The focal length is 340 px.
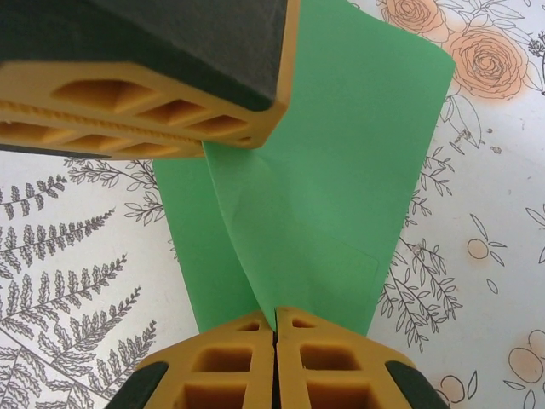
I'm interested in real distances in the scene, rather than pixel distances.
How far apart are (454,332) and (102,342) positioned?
12.4 centimetres

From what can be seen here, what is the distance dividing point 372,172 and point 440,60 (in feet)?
0.224

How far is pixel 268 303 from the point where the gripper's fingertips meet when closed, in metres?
0.007

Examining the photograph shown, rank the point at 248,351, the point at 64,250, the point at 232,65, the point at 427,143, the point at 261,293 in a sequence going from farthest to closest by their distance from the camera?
the point at 427,143
the point at 64,250
the point at 261,293
the point at 248,351
the point at 232,65

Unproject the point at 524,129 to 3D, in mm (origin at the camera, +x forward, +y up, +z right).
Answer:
(147, 33, 111)

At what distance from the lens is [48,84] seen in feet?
0.126

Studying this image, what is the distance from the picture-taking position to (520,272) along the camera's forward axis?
0.424 ft

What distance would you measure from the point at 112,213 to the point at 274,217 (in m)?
0.061

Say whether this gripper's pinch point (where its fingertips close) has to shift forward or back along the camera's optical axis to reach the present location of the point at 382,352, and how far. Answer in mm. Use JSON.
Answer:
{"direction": "back", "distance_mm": 26}

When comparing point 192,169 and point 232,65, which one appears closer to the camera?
point 232,65

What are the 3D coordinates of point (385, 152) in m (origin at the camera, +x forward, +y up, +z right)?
(0.135, 0.021, 0.045)

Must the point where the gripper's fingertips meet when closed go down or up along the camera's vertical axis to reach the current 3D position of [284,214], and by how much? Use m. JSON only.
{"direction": "up", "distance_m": 0.031}

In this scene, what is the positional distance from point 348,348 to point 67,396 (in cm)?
9.6

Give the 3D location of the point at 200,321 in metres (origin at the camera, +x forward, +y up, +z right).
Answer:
(0.115, -0.041, -0.025)

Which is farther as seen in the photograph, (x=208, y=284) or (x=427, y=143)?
(x=427, y=143)

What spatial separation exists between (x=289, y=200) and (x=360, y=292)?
0.137 ft

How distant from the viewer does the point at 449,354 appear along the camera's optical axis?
119 mm

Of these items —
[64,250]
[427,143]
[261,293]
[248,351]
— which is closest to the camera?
[248,351]

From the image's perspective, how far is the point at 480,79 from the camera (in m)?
0.152

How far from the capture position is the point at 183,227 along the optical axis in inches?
4.87

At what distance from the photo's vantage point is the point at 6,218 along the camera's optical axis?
0.121 metres

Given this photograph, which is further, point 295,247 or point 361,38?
point 361,38

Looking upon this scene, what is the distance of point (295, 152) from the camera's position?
127mm

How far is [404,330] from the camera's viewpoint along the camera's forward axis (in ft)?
0.395

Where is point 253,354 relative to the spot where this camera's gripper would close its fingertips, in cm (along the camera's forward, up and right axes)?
(-2.6, 0.4, -0.5)

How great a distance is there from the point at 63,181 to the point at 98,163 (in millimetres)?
14

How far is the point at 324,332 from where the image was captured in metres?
0.076
